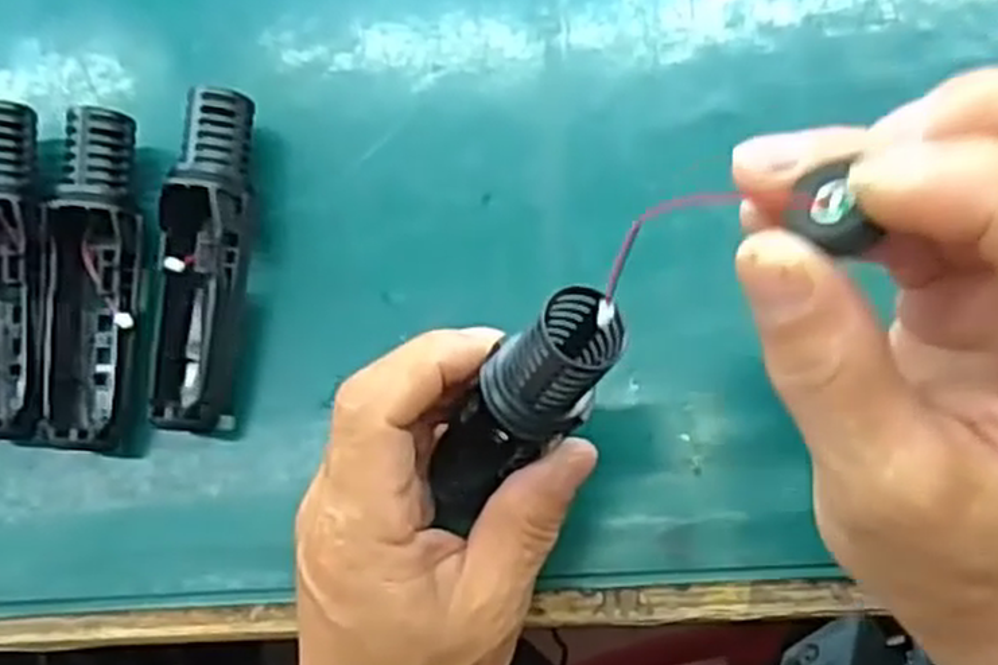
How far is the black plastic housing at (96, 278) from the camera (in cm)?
37.1
